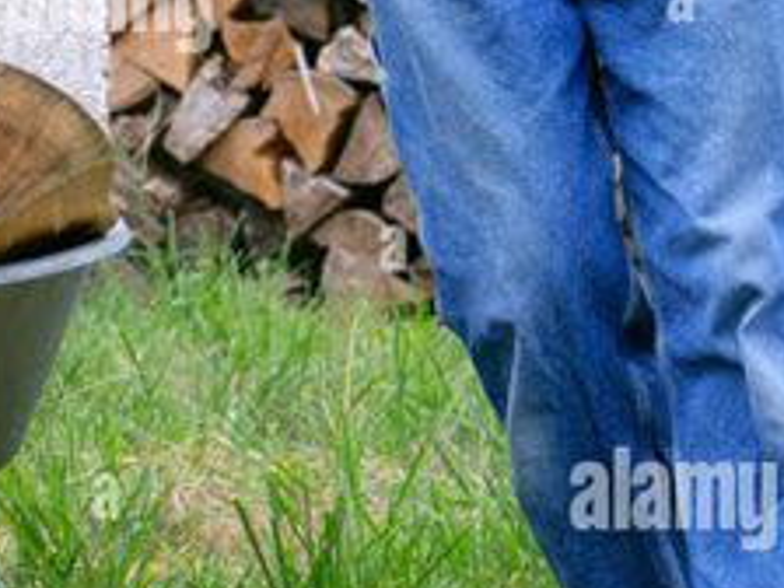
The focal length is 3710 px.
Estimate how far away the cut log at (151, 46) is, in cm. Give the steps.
Endpoints: (124, 33), (192, 75)
Physical size ≈ 13.7 cm
Size in the image = √((192 − 124)² + (75 − 33)²) = 80 px
Depth = focal length × physical size ÷ size in the image = 3710 × 13.7 ÷ 80 = 635.3 cm
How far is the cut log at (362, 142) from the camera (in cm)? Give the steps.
Endpoints: (379, 96), (343, 184)
Physical size ≈ 16.0 cm
Size in the image = √((379 − 343)² + (184 − 96)²) = 95 px
Depth = focal length × physical size ÷ size in the image = 3710 × 16.0 ÷ 95 = 624.8 cm
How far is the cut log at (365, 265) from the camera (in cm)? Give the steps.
Endpoints: (317, 283), (429, 283)
Physical size ≈ 18.9 cm
Size in the image = 429 − 317 = 112 px
Depth = focal length × physical size ÷ size in the image = 3710 × 18.9 ÷ 112 = 626.1 cm
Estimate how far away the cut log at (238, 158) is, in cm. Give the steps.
Endpoints: (260, 114), (260, 208)
Physical size ≈ 15.9 cm
Size in the image = 208 − 114 = 94 px
Depth = focal length × physical size ÷ size in the image = 3710 × 15.9 ÷ 94 = 627.5 cm
